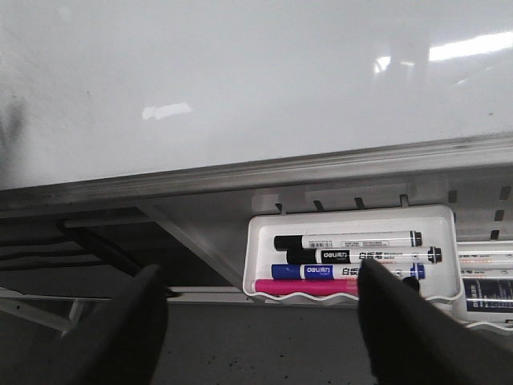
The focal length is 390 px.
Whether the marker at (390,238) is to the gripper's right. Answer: yes
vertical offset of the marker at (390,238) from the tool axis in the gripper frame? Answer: down: 0.109m
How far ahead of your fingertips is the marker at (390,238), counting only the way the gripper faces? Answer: ~0.232m
